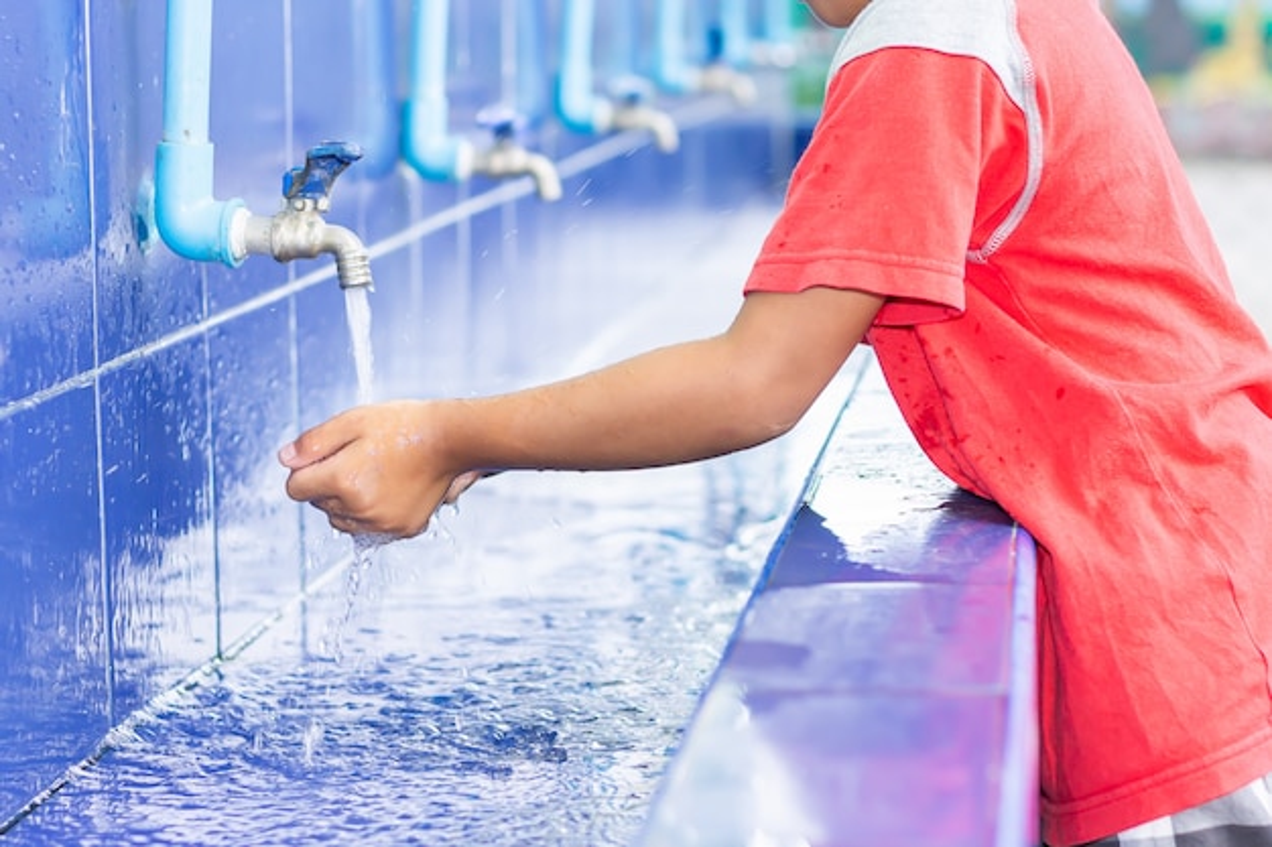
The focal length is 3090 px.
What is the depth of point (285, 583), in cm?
201.8
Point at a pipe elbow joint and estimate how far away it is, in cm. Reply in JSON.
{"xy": [194, 206], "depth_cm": 170.7}
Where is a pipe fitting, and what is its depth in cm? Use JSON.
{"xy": [305, 242], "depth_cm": 173.2}
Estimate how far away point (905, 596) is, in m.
1.390
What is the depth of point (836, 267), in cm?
141.6
